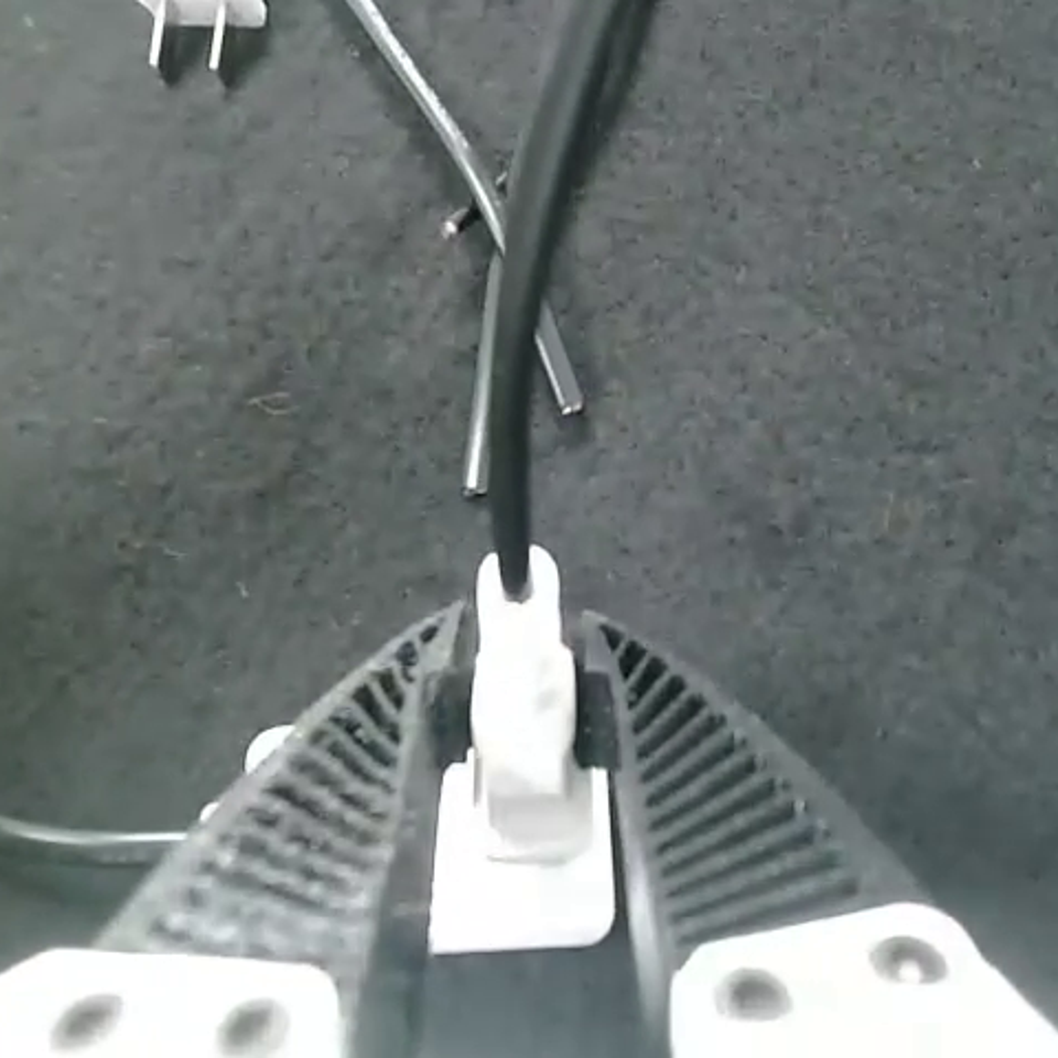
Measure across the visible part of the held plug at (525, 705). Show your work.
True size ≈ 1.3 cm
Edge pixels: (471, 710), (577, 702)
Apparent size = √((577 − 471)² + (710 − 702)²) = 106 px
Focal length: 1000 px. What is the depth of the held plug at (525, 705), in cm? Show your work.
Distance = focal length × true size ÷ apparent size = 1000 × 1.3 ÷ 106 = 12.3 cm
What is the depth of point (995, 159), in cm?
18.1
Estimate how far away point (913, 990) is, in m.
0.075
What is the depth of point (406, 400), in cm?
17.2
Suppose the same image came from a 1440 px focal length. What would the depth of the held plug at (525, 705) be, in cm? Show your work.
Distance = focal length × true size ÷ apparent size = 1440 × 1.3 ÷ 106 = 17.7 cm
